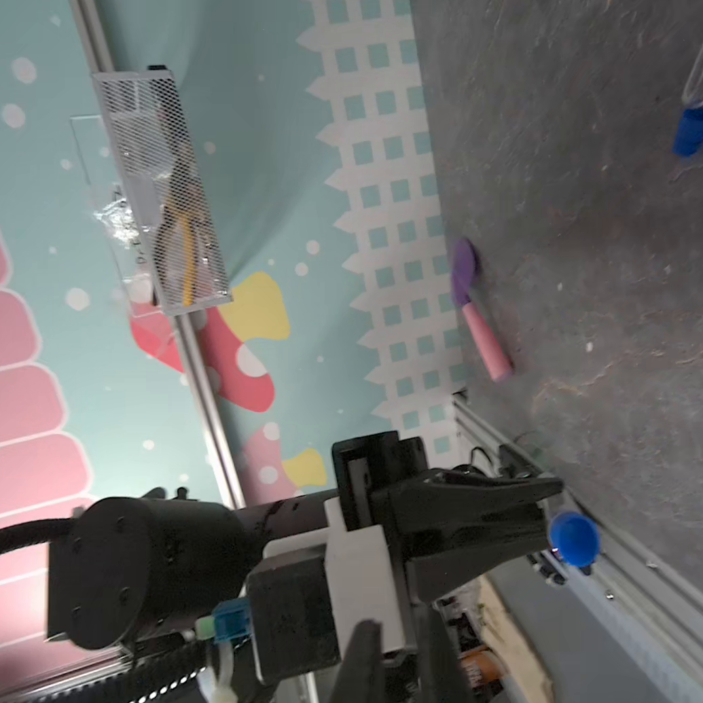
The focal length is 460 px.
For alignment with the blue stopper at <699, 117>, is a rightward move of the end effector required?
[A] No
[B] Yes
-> B
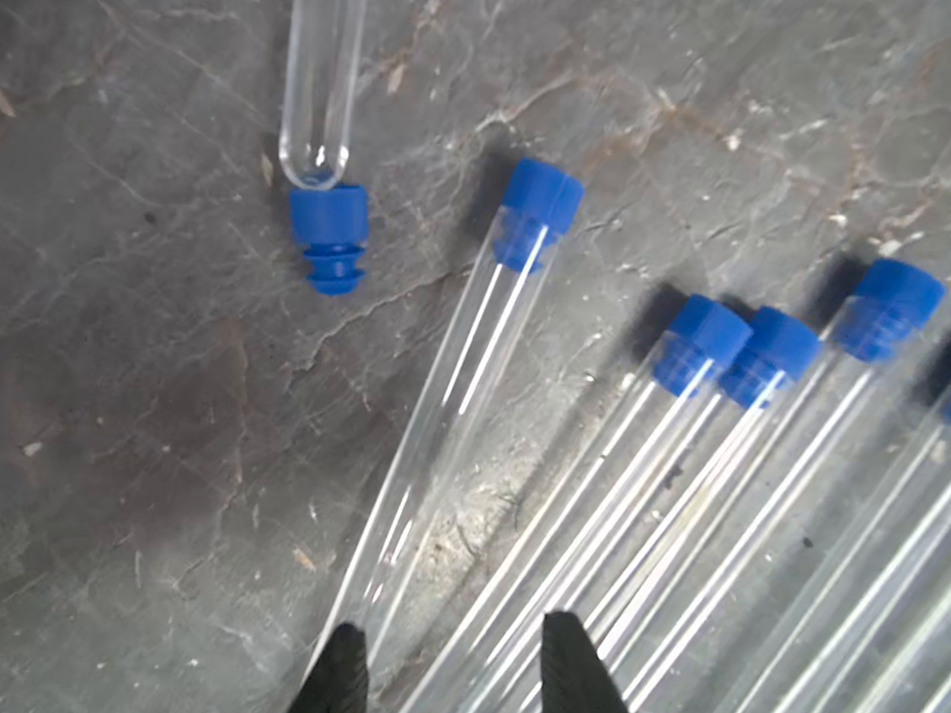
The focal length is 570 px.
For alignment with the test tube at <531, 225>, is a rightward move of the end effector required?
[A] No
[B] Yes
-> B
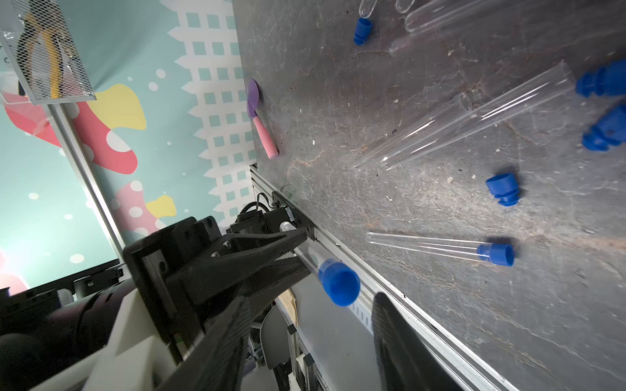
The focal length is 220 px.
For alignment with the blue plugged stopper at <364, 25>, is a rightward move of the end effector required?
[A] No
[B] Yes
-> B
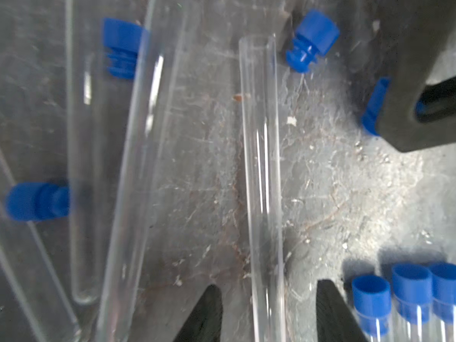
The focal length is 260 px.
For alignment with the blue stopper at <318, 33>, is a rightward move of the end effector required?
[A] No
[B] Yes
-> B
